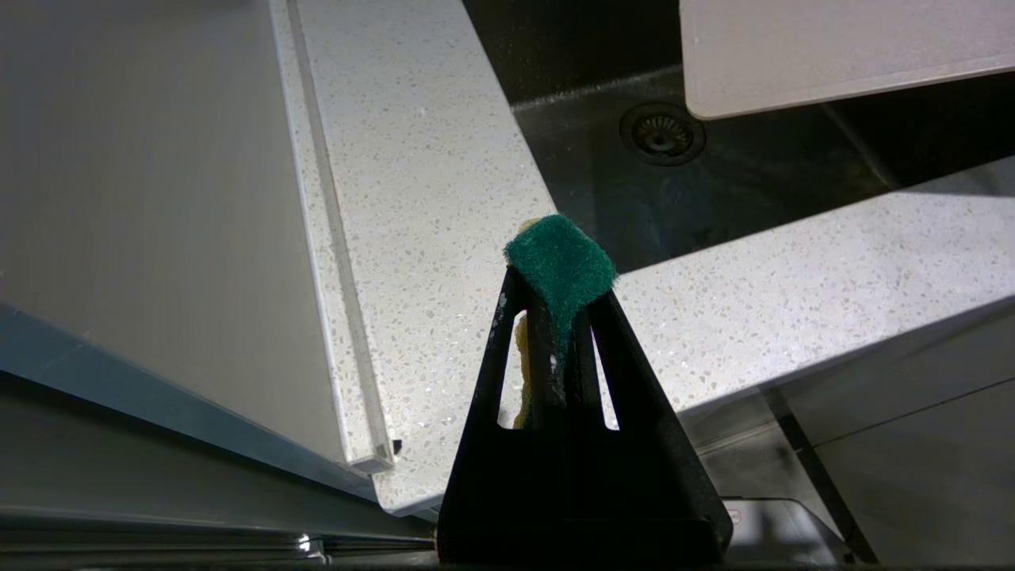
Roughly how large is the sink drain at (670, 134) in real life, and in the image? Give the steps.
Actual span ≈ 11.7 cm
Edges: (620, 134), (704, 134)
Span in the image = 704 − 620 = 84 px
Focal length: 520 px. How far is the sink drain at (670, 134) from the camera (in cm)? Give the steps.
Depth = focal length × actual span ÷ span in the image = 520 × 11.7 ÷ 84 = 72.4 cm
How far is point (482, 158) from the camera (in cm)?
41.0
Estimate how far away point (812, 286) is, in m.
0.34
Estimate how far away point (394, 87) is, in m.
0.45
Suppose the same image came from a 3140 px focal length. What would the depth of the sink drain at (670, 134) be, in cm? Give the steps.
Depth = focal length × actual span ÷ span in the image = 3140 × 11.7 ÷ 84 = 437.4 cm
